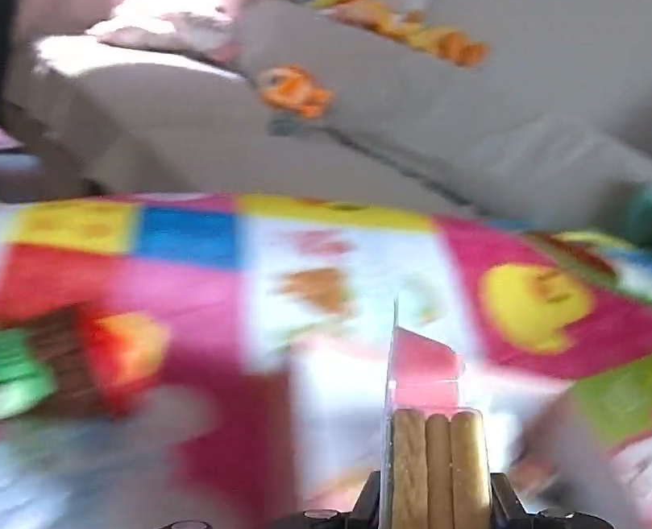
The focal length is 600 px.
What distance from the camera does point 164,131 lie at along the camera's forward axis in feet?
3.72

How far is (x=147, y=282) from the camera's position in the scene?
1.371 feet

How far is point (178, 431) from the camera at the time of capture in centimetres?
31.9

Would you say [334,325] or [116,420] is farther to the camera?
[334,325]

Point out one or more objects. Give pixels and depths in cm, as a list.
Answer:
- bright patchwork play mat [352,261]: 51.0 cm

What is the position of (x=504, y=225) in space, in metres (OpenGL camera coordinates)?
(0.345, 0.081, -1.142)

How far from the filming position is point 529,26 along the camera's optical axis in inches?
53.73

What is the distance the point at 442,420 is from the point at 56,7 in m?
2.03

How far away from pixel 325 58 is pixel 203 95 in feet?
1.21

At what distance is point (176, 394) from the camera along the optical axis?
345mm

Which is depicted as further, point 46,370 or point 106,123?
point 106,123

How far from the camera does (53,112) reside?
139.2cm

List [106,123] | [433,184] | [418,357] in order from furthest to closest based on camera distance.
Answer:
1. [433,184]
2. [106,123]
3. [418,357]

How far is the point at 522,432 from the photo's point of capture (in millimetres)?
370

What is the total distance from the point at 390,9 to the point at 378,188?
0.72m

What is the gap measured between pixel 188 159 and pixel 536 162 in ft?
2.16

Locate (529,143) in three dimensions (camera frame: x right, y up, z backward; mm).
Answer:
(399, 251, -1155)

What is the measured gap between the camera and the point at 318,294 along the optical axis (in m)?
0.47
